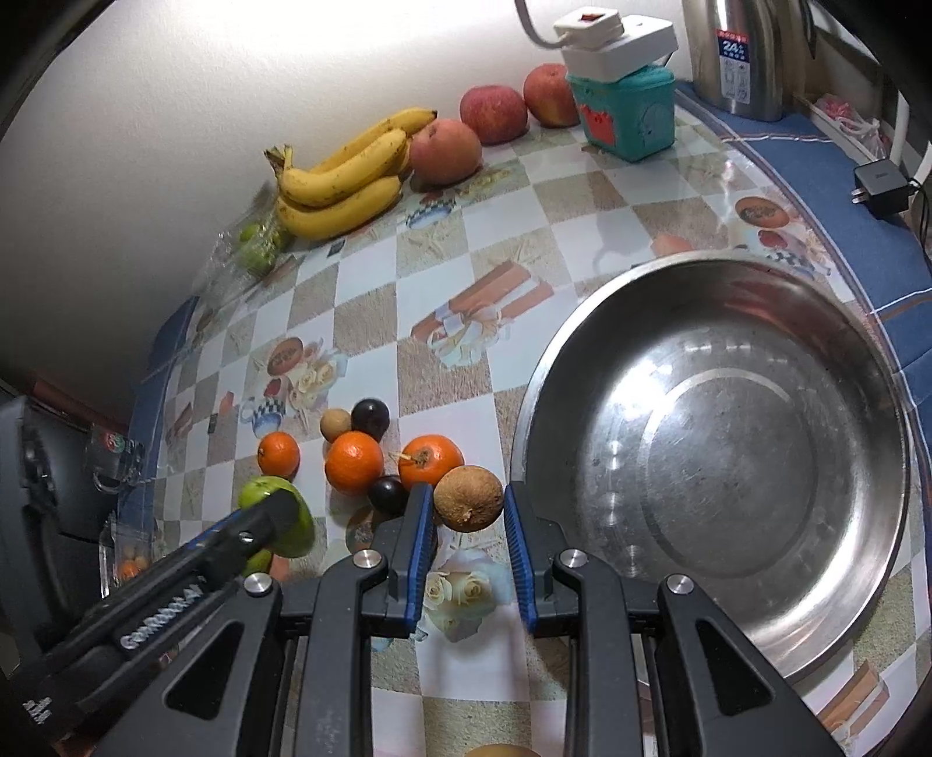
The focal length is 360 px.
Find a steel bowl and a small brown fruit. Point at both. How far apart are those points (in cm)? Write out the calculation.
Steel bowl: at (710, 421), depth ≈ 15.9 cm
Small brown fruit: at (467, 495), depth ≈ 12.4 cm
Difference across the image ≈ 13.3 cm
Depth difference = 15.9 - 12.4 = 3.5 cm
Total distance = √(difference across the image² + depth difference²) = √(13.3² + 3.5²) = 13.8 cm
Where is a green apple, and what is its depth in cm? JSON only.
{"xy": [296, 543], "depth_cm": 16.4}
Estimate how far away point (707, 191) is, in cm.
20.2
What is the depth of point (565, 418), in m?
0.178
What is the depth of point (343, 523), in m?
0.225
